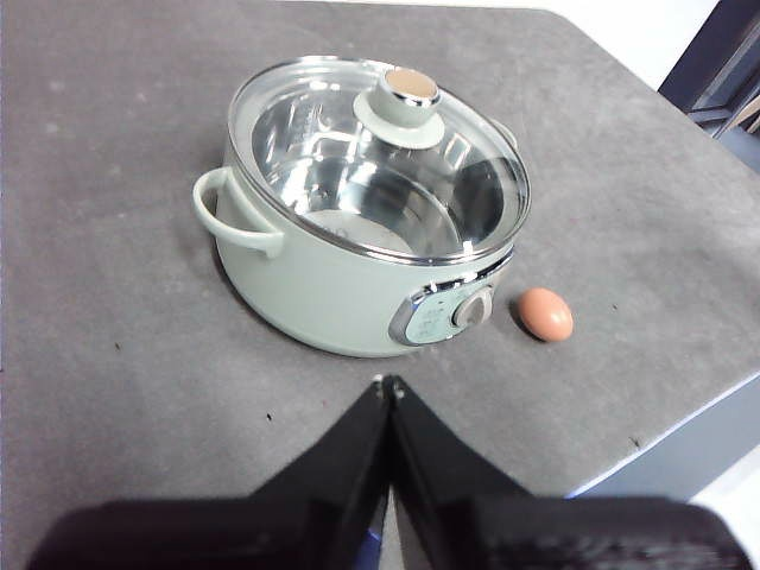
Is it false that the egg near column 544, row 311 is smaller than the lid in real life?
No
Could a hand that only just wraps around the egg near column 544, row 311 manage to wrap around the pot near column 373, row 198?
No
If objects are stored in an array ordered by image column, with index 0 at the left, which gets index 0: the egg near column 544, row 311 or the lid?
The lid
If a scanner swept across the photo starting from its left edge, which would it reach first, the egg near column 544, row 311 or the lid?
The lid
